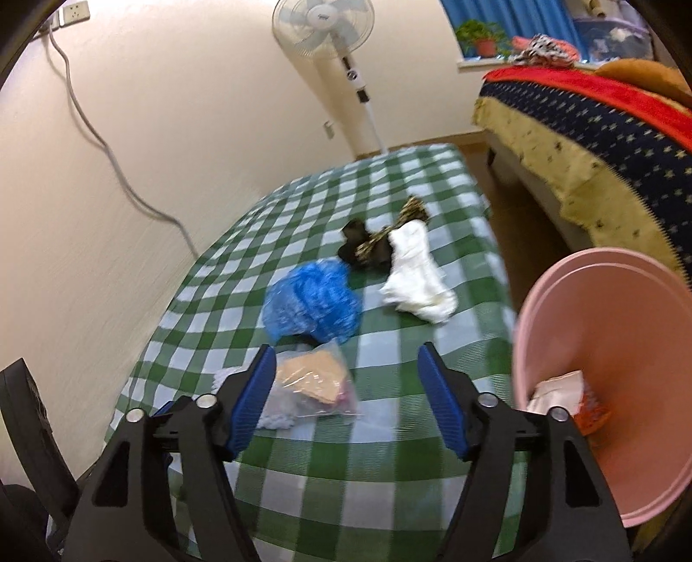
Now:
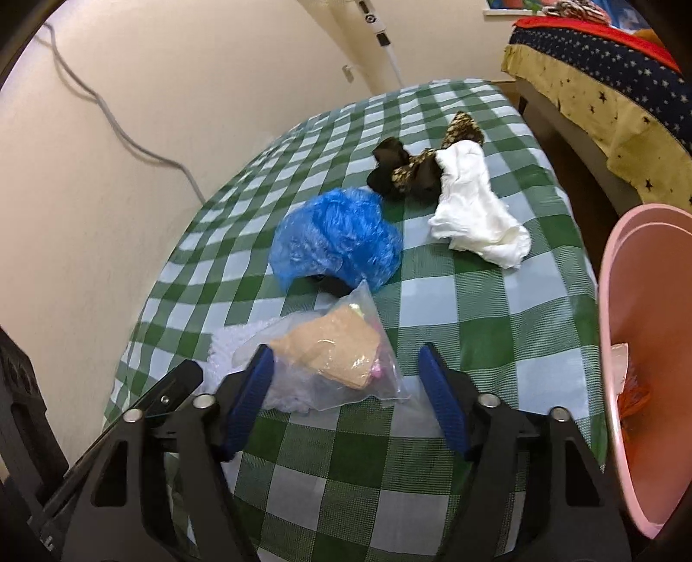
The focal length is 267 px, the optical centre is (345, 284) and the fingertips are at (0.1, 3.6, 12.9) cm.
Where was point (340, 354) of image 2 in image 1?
[317, 381]
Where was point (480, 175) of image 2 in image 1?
[421, 251]
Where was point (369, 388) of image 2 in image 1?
[336, 408]
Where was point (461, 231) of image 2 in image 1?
[402, 298]
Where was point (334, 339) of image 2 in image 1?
[312, 370]
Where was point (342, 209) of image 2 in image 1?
[316, 282]
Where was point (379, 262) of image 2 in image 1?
[343, 323]
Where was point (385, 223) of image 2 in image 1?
[349, 291]
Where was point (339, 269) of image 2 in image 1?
[314, 331]
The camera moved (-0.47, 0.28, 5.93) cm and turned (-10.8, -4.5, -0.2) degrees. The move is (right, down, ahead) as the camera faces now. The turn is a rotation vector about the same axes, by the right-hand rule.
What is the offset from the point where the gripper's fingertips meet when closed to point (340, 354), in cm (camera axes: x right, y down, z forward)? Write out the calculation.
Match in image 1: (317, 381)
Lens distortion: too large to triangulate
Depth ≈ 11.6 cm
Right of the camera ≈ -0.2 cm
Down from the camera ≈ 3.2 cm
Offset = (right, down, depth) - fingertips = (-0.2, 3.2, 11.6) - (0.1, 3.6, 12.9) = (-0.3, -0.4, -1.3) cm
Would closing now pinch that exact spot? yes
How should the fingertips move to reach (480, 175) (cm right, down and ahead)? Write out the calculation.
Match in image 1: (421, 251)
Lens distortion: too large to triangulate
Depth ≈ 14.4 cm
Right of the camera ≈ 8.6 cm
Down from the camera ≈ -7.0 cm
Offset = (right, down, depth) - fingertips = (8.6, -7.0, 14.4) - (0.1, 3.6, 12.9) = (8.5, -10.6, 1.5) cm
Would closing now pinch that exact spot? no
